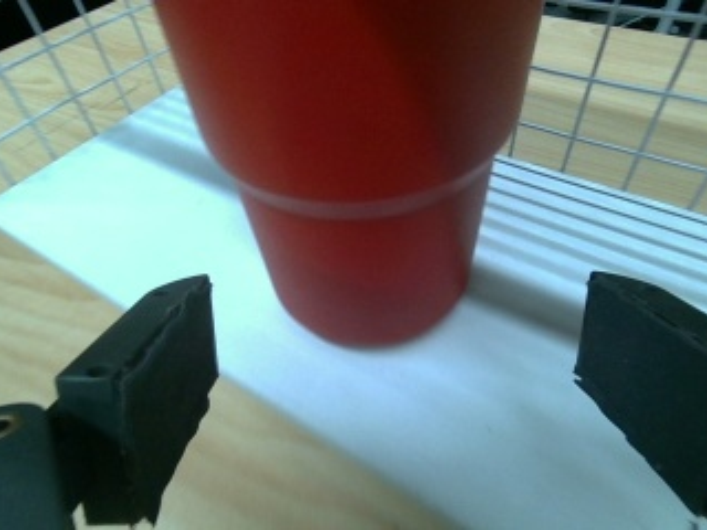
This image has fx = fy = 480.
Which sits closer to the camera, the surface at [434, 266] or the cup located at [363, 166], in this frame? Answer: cup located at [363, 166]
In terms of depth, which comes first from the camera: the surface at [350, 332] or the surface at [440, 32]? Answer: surface at [440, 32]
Tell me how far into the scene the surface at [438, 91] sits, measured from the camera. (Unit: centimetres) Round it. Just the number. Answer: 10
